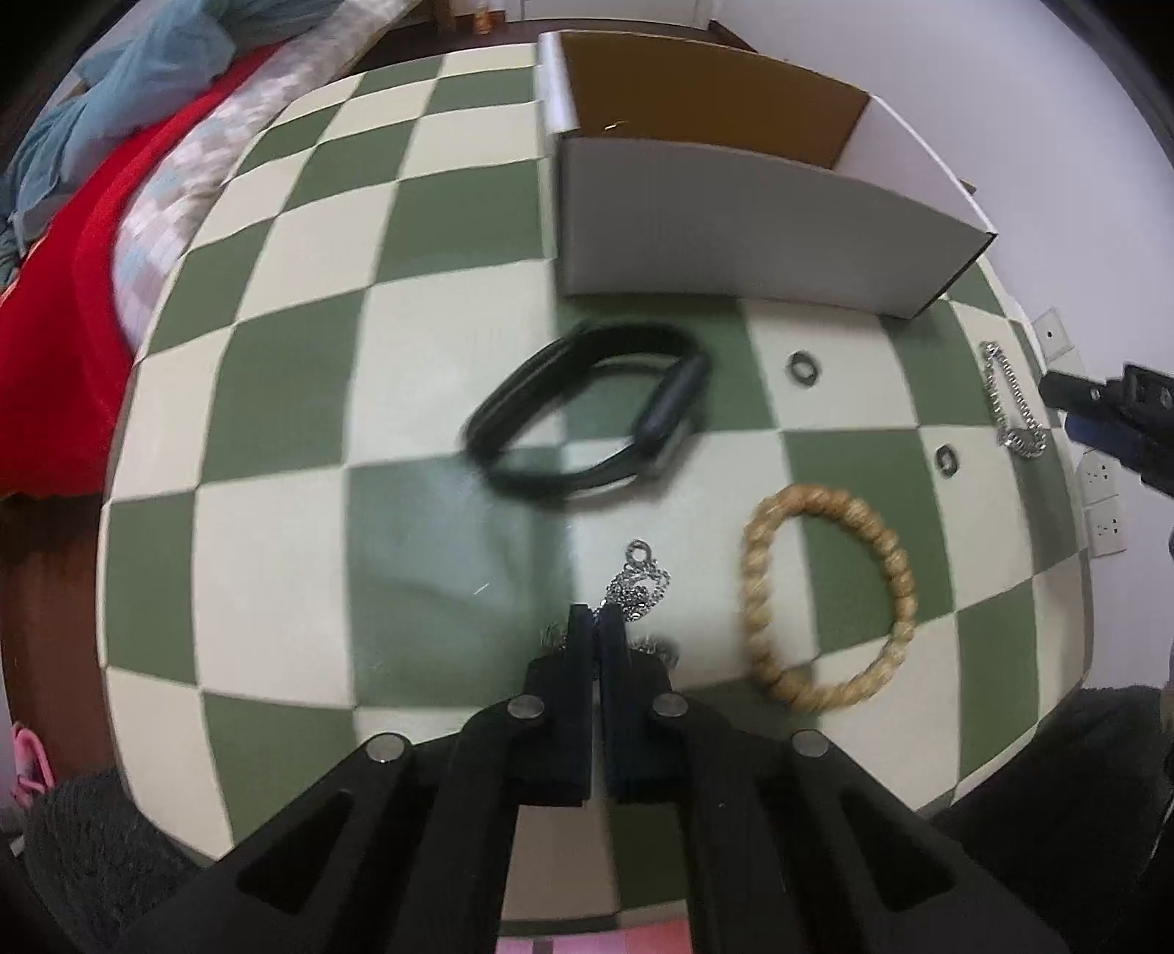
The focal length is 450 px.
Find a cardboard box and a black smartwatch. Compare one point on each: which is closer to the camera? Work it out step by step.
Cardboard box: at (711, 170), depth: about 10.3 cm
Black smartwatch: at (564, 365), depth: about 13.3 cm
Compare the depths: 10.3 < 13.3
Answer: cardboard box
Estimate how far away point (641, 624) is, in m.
0.13
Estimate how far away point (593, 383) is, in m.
0.15
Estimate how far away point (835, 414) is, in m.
0.15
